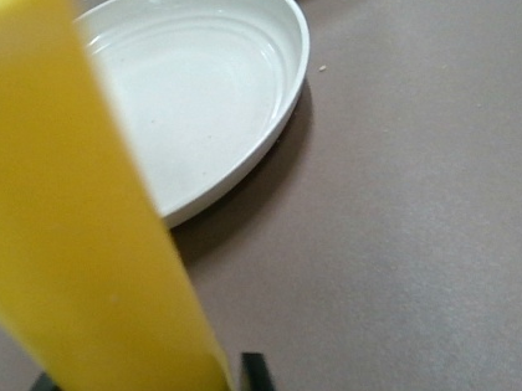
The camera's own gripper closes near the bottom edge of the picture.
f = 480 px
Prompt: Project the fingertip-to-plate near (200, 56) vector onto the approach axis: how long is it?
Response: 0.116 metres.

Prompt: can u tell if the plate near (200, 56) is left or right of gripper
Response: Right.

